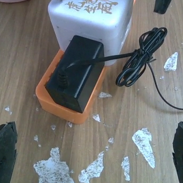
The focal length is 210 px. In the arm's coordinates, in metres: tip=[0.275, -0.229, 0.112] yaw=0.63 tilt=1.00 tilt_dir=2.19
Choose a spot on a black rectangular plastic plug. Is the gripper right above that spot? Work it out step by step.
Black rectangular plastic plug: pixel (77, 72)
Spot straight below the gripper: (93, 162)
Offset right in the picture ≈ -0.011 m
Offset up in the picture ≈ 0.050 m
Picture right, in the arm's axes = (cos(yaw), sin(yaw)) = (cos(0.63), sin(0.63)) = (0.808, 0.589)
Picture up, in the arm's axes = (-sin(yaw), cos(yaw)) = (-0.589, 0.808)
Move = offset right × picture right + offset up × picture up = -0.011 × (0.808, 0.589) + 0.050 × (-0.589, 0.808) = (-0.038, 0.034) m
Goal = tip + move = (0.275, -0.229) + (-0.038, 0.034) = (0.237, -0.195) m
Length of the move = √((-0.038)² + 0.034²) = 0.051 m
Lined up (within 0.02 m)? 0.051 ≥ 0.02, so no
